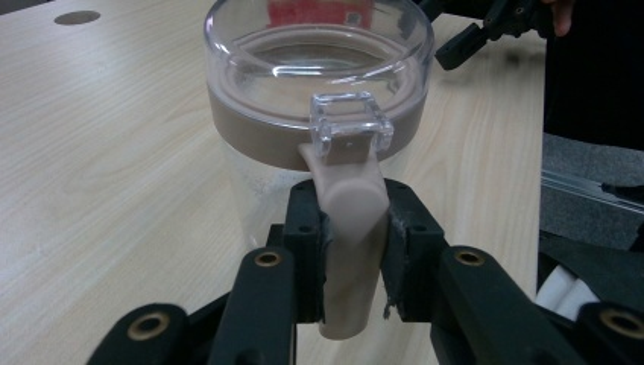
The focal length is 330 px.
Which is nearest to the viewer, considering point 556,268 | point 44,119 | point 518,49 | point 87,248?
point 87,248

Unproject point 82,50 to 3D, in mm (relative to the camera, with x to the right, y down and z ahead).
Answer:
(-239, -132, 327)

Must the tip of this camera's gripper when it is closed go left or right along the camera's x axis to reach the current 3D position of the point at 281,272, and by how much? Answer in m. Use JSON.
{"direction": "left", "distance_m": 0.018}

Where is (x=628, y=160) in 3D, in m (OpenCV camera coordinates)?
(0.984, -0.072, 1.053)

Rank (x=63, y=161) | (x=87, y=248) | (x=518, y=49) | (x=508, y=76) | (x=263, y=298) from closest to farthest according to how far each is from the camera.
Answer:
1. (x=263, y=298)
2. (x=87, y=248)
3. (x=63, y=161)
4. (x=508, y=76)
5. (x=518, y=49)

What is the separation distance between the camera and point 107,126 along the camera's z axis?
24.0 cm

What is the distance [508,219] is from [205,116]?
0.723 ft

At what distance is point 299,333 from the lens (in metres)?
0.142

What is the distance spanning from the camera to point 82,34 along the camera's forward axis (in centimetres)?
35.4

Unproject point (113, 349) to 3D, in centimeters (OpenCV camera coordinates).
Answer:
(-3.3, 2.6, 5.2)

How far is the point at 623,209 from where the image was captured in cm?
93.7

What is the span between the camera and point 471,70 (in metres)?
0.329

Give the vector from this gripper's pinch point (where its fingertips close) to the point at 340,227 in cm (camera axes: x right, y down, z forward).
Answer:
(-0.5, 0.4, -2.9)

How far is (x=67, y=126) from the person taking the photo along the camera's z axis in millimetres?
238

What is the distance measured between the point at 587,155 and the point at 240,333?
1.336m

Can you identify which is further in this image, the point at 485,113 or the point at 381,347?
the point at 485,113

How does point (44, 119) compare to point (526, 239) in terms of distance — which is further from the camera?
point (44, 119)

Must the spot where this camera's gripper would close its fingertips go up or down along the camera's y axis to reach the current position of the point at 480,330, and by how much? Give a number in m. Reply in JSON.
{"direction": "down", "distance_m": 0.016}

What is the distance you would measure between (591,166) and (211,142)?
1.215m

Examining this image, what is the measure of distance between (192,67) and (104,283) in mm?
220

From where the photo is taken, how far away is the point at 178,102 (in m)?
0.266

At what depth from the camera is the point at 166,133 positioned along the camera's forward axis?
238mm

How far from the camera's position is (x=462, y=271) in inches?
2.61

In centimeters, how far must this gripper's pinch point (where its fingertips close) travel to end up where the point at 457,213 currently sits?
10.7

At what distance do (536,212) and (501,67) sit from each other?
0.661ft

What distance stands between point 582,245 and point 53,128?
45.3 centimetres

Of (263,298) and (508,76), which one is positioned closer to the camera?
(263,298)
